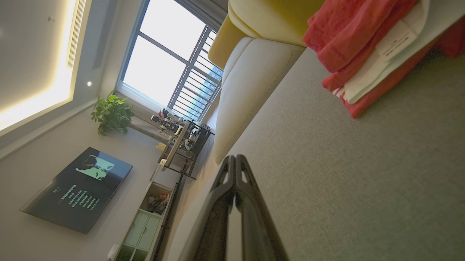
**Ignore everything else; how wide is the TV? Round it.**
75 cm

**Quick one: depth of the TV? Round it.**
208 cm

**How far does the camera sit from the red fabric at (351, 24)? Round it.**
16 cm

